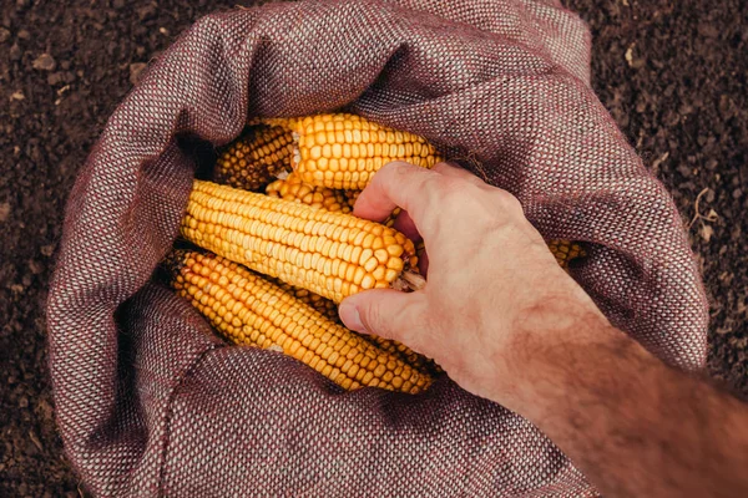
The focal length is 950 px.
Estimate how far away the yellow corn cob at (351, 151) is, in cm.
57.0
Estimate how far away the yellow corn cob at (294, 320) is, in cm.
58.0
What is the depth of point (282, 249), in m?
0.552
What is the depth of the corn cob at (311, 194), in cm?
61.0
